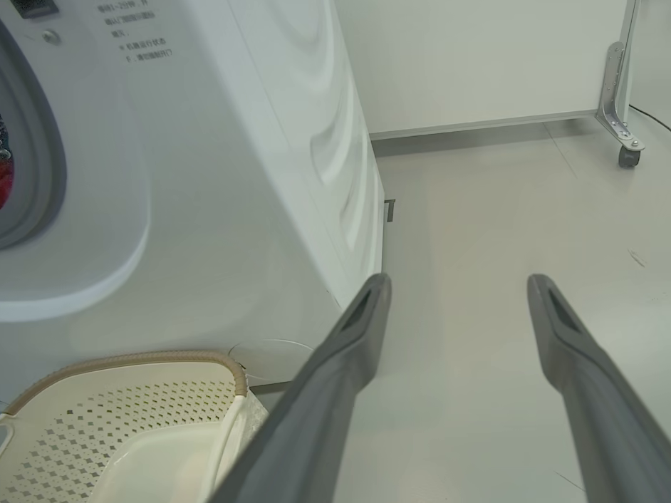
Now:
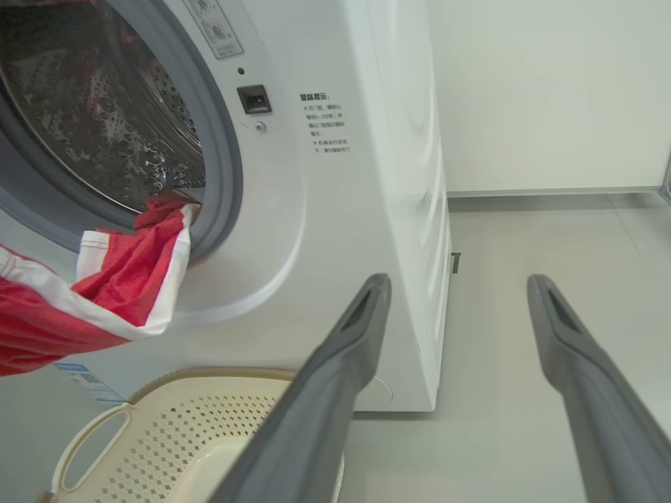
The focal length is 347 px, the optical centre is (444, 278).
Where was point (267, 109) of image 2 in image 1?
[51, 9]
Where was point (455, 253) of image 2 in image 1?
[389, 200]
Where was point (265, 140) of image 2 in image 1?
[60, 53]
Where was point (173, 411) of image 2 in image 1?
[70, 413]
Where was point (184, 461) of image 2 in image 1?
[100, 464]
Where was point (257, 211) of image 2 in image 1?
[86, 157]
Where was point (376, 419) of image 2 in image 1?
hidden
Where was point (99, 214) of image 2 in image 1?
out of view
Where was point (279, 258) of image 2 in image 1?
[134, 216]
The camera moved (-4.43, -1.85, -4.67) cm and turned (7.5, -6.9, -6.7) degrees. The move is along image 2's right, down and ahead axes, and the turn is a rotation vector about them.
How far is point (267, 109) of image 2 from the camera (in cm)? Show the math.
Match in image 1: (51, 9)
Lens distortion: too large to triangulate
Estimated depth ≈ 27.5 cm
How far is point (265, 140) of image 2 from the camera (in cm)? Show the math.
Match in image 1: (60, 53)
Lens distortion: too large to triangulate
Estimated depth ≈ 29.2 cm
